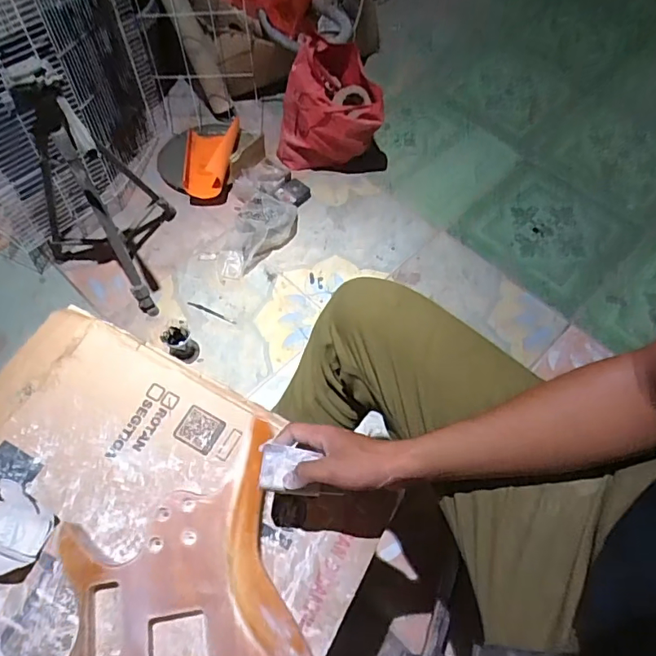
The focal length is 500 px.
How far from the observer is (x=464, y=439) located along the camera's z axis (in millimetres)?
468

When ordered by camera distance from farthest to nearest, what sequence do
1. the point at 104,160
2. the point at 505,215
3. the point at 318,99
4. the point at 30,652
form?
the point at 505,215, the point at 318,99, the point at 104,160, the point at 30,652

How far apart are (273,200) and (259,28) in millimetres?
466

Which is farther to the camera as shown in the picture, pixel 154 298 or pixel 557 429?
pixel 154 298

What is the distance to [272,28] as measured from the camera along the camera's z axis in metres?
1.35

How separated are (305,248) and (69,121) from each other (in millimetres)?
603

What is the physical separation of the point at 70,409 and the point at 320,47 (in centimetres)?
104.9

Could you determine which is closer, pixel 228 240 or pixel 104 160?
pixel 104 160

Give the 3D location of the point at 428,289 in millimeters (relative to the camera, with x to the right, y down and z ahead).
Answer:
(250, -94, 1266)

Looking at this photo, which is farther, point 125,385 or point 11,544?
point 125,385

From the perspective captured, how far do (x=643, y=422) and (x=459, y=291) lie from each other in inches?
33.92

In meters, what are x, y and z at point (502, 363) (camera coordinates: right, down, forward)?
(0.185, 0.039, 0.537)

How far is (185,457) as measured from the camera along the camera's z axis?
612 mm

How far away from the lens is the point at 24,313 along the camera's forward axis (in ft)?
3.98

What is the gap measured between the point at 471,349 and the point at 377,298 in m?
0.12

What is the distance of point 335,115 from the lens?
4.079 ft

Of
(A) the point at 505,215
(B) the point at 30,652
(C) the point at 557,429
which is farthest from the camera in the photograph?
(A) the point at 505,215

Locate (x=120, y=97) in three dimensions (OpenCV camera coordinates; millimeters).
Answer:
(-528, -583, 1268)

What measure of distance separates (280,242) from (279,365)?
13.20 inches

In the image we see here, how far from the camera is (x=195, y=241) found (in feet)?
4.36

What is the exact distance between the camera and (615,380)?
43.6cm

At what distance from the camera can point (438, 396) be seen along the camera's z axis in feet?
1.76

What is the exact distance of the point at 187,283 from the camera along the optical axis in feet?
4.07
